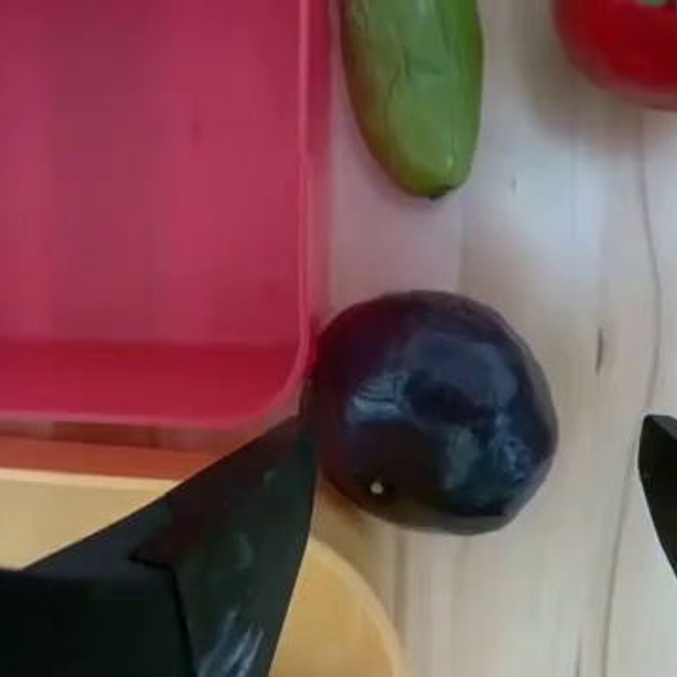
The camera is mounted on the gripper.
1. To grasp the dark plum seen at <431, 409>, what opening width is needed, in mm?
63 mm
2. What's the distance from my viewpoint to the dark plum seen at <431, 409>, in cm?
14.0 cm
